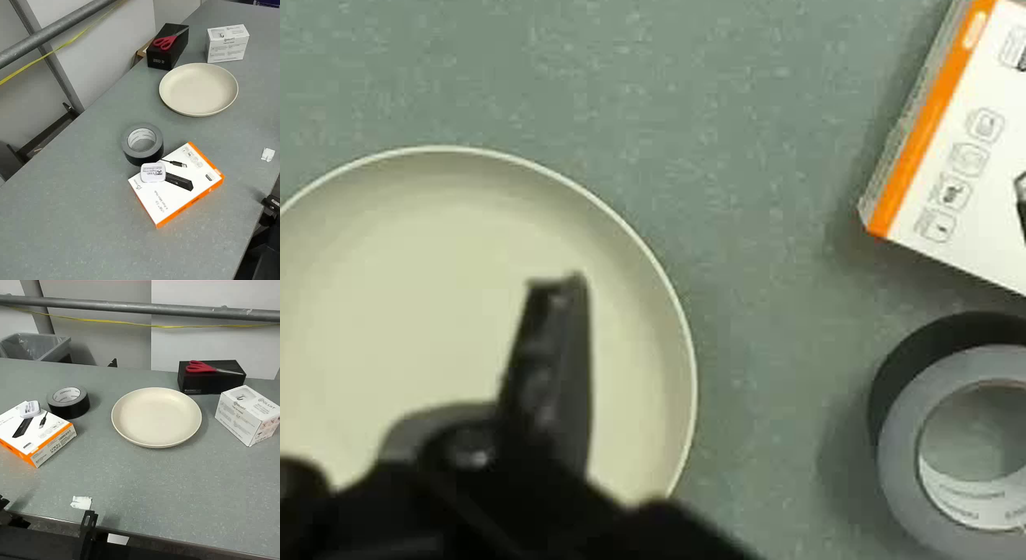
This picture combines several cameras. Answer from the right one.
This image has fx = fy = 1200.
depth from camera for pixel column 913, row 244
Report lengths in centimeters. 57.3
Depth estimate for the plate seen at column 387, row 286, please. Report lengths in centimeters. 64.5
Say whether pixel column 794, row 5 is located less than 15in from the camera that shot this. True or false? False.
